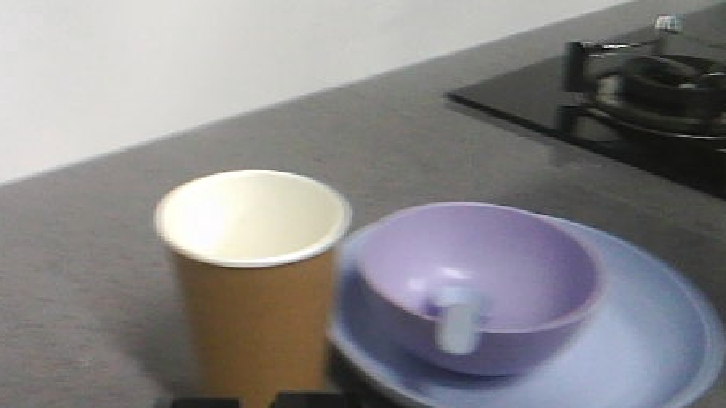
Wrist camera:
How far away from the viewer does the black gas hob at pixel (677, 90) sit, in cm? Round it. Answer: 69 cm.
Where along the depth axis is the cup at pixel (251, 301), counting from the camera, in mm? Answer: 349 mm.
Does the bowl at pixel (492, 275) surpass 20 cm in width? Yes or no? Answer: No.
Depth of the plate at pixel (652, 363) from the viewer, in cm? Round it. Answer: 45 cm.
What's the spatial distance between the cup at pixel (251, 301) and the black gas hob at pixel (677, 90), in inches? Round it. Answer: 21 in.
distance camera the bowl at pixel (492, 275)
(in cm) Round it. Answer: 51 cm.
